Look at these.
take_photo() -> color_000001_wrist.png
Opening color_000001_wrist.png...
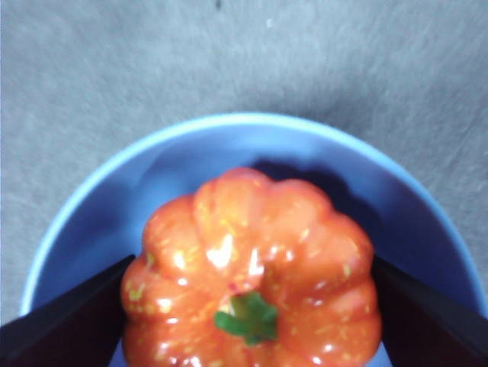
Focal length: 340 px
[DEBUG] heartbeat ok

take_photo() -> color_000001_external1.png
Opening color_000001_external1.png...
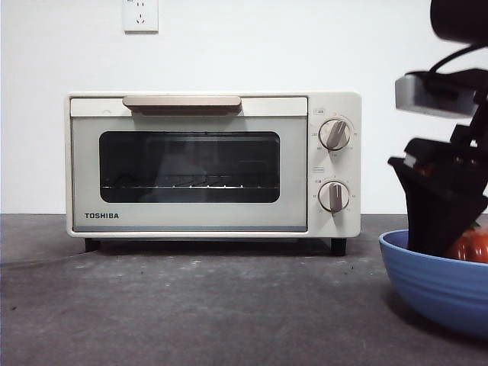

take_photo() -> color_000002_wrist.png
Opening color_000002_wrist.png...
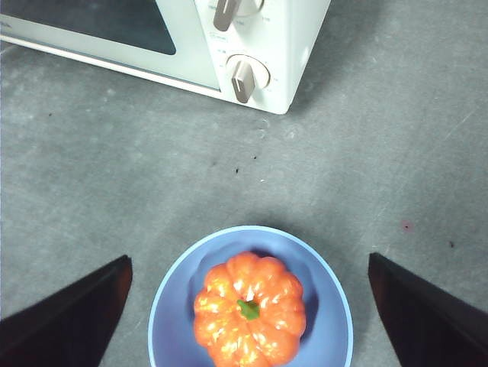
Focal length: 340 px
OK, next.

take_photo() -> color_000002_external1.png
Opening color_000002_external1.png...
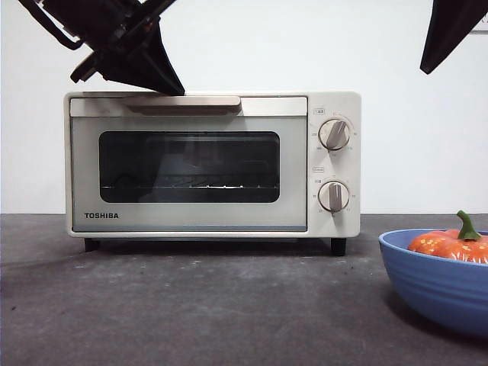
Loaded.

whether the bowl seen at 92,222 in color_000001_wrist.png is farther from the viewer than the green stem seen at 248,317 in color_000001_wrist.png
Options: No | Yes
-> Yes
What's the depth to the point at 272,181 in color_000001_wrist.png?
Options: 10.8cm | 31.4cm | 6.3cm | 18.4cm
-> 10.8cm
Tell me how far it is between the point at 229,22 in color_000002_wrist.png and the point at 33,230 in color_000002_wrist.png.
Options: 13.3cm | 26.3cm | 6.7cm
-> 26.3cm
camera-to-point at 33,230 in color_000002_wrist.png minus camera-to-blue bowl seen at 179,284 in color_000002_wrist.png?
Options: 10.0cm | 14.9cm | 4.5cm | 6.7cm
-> 6.7cm
